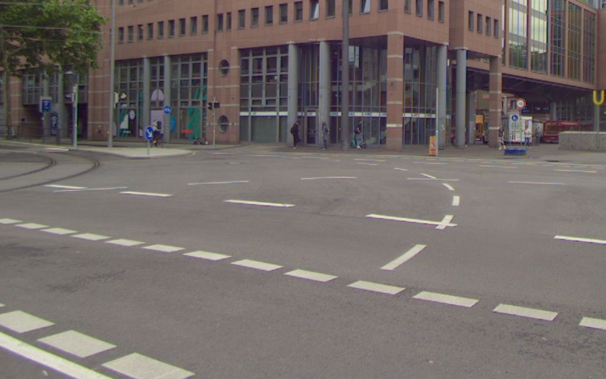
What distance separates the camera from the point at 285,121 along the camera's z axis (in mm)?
44630

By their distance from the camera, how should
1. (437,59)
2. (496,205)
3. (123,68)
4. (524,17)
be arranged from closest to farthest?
(496,205) → (437,59) → (123,68) → (524,17)

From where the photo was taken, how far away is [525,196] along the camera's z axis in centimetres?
1318

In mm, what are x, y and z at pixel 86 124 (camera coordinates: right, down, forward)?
(-19805, -5767, 61233)

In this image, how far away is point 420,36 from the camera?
4168 cm

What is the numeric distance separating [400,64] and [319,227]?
3193 cm

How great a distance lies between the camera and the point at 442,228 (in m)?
8.87

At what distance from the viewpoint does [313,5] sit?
4371 centimetres

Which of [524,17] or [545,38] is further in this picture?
[545,38]

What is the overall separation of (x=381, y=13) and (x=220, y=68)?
15.2 m

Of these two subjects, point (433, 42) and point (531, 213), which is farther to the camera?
point (433, 42)

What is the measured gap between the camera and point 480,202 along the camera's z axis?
471 inches

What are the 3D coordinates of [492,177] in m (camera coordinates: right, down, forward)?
(5.01, -0.29, 17.01)

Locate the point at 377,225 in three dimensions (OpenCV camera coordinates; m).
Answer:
(1.02, 0.47, 9.04)

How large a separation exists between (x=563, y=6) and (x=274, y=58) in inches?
1813

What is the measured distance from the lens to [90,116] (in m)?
60.9

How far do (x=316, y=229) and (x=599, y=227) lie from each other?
4246mm

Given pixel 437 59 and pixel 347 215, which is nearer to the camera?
pixel 347 215

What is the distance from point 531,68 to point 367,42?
33.2m

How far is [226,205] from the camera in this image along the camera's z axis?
10.9m

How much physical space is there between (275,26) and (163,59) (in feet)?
41.6

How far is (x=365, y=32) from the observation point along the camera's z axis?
4040 centimetres

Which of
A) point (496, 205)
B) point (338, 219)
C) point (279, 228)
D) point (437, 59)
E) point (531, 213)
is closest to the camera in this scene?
point (279, 228)
